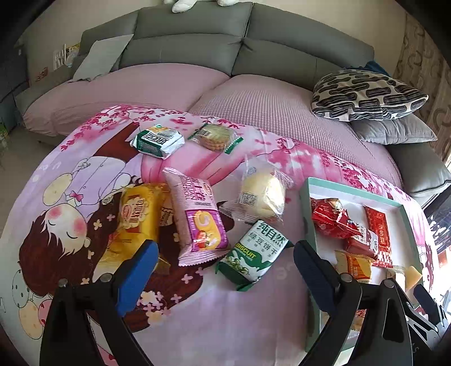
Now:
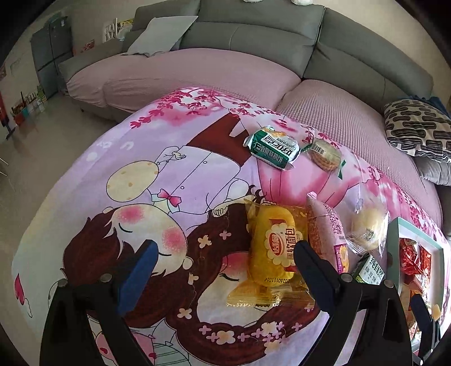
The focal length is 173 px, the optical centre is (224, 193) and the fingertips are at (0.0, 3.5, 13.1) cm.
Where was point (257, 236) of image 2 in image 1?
[120, 211]
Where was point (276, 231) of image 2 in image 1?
[130, 203]
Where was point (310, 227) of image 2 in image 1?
[167, 198]
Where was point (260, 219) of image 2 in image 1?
[124, 198]
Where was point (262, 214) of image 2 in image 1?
[125, 194]
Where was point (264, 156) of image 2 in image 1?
[147, 151]
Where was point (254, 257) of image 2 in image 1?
[118, 228]
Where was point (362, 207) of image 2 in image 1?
[251, 175]
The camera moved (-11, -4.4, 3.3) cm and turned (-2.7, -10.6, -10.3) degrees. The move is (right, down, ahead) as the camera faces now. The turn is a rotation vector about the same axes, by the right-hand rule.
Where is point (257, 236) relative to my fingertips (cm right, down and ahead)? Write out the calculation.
Match in image 1: (120, 211)
Lens distortion: too large to triangulate
Estimated depth ≈ 14.6 cm
Right of the camera = (x - centre x) × depth / focal length = (257 - 224) × 14.6 / 173 = 2.8 cm
Down from the camera = (y - centre y) × depth / focal length = (236 - 193) × 14.6 / 173 = 3.6 cm
Offset = (right, down, depth) - fingertips = (2.8, 3.6, 14.6) - (0.0, 3.5, 13.1) = (2.8, 0.1, 1.5) cm
Between the fingers? maybe
